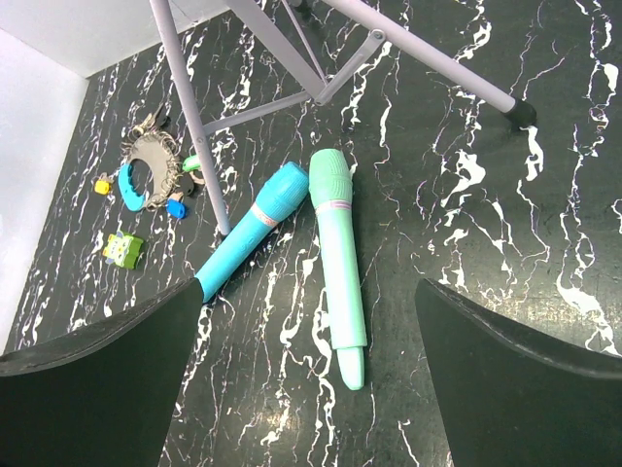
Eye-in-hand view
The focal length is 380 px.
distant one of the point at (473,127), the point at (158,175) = point at (158,175)
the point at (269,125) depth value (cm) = 51
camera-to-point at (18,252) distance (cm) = 80
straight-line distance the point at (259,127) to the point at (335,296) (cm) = 28
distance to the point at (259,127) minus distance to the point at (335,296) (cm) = 17
